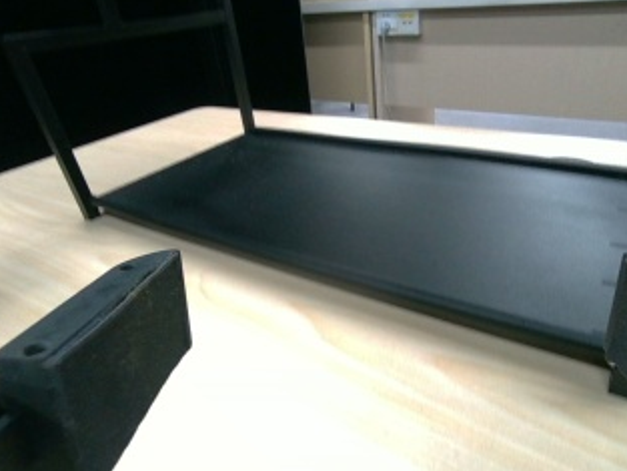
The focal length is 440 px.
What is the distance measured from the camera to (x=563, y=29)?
1181 millimetres

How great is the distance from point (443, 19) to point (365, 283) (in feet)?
4.555

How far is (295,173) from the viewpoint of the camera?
0.458 metres

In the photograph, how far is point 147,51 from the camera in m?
1.281

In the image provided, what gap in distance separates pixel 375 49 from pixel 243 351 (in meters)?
1.565

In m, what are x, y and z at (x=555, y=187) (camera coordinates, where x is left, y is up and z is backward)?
(-0.209, 0.042, -0.358)

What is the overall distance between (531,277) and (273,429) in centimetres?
17.6

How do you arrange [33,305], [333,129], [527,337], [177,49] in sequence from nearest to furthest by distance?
1. [527,337]
2. [33,305]
3. [333,129]
4. [177,49]

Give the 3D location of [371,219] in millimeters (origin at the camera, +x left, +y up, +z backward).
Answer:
(-48, 13, -351)

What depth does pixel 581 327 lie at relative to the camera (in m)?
0.219

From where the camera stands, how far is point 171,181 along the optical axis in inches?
19.06

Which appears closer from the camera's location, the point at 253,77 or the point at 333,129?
the point at 333,129

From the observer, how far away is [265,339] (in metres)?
0.261

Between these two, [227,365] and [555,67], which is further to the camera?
[555,67]

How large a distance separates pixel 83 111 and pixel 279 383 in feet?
3.875

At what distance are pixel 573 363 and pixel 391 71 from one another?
5.110 ft

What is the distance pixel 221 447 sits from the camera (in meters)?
0.203

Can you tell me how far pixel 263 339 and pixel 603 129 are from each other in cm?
139.1

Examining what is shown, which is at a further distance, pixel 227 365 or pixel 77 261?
pixel 77 261

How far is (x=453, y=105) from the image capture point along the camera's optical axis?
1513mm

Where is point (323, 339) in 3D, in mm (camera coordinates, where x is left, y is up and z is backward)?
(-6, -60, -254)

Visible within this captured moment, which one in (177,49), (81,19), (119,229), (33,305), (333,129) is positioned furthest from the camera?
(177,49)

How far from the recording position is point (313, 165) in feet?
1.543
